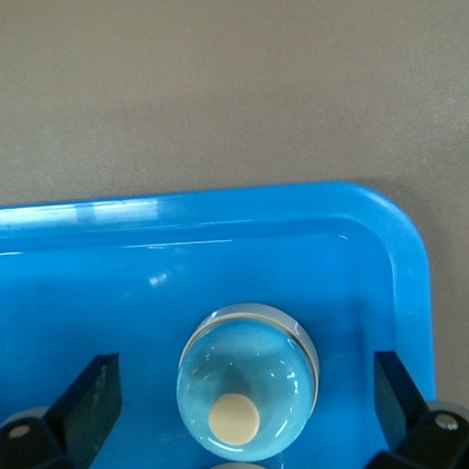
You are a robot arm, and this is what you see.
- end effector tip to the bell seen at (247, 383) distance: 0.5 inches
